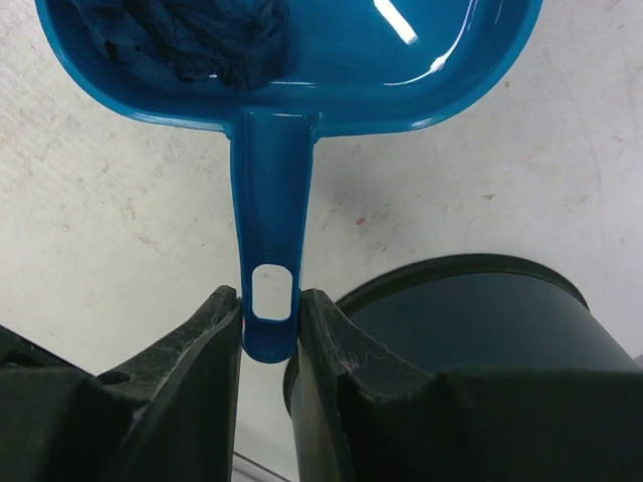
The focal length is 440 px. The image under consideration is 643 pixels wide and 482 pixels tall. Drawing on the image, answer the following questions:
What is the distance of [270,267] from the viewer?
137mm

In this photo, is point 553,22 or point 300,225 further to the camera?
point 553,22

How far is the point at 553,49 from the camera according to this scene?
0.22 m

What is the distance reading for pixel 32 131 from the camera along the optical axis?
19.9cm

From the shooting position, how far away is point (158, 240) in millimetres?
245

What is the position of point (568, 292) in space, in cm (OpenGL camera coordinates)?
(15.8, -3.3, -29.6)

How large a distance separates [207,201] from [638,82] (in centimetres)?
23.1

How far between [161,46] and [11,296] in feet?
0.73

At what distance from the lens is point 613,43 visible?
223mm

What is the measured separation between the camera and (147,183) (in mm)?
224

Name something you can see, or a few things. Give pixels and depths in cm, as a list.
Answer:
- blue dustpan (348, 75): 12.0 cm
- dark blue scrap (188, 34): 11.0 cm

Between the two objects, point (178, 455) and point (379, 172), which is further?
point (379, 172)

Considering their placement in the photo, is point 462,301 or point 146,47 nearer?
point 146,47

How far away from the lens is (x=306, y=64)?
118mm

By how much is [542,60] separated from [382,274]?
0.14m

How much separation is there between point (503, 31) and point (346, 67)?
0.04 metres

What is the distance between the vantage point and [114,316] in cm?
27.1

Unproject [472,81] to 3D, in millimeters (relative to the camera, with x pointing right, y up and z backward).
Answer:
(38, 40, -113)
